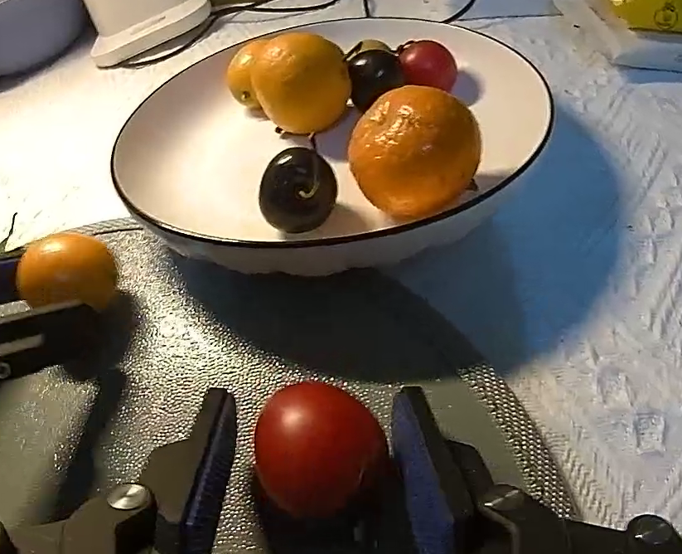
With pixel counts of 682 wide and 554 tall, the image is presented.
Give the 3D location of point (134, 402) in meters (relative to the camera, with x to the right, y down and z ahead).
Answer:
(-0.063, 0.039, 0.146)

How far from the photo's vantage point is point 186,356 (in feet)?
0.51

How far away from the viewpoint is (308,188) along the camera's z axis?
0.16 metres

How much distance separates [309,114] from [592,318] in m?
0.13

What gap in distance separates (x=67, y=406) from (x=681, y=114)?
0.962 feet

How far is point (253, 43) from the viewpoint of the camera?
22.9cm

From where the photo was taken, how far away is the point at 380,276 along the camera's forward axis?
16.6cm

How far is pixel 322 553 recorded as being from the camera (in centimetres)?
11.0

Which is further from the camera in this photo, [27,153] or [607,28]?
[27,153]

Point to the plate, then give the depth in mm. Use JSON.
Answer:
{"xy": [169, 188], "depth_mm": 196}

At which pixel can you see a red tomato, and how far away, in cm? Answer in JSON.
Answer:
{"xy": [319, 459], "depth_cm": 10.3}

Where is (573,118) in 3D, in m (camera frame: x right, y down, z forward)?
(0.108, -0.072, 0.211)

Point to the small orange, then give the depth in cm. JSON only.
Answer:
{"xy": [65, 271], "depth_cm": 14.8}

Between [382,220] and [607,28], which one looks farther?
[607,28]

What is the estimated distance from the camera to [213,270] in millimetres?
178

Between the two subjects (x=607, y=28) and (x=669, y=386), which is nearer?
(x=669, y=386)

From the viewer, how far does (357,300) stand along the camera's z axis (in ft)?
0.53

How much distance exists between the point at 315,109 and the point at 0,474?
0.588ft

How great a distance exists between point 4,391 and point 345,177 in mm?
153

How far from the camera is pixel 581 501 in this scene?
4.35 inches
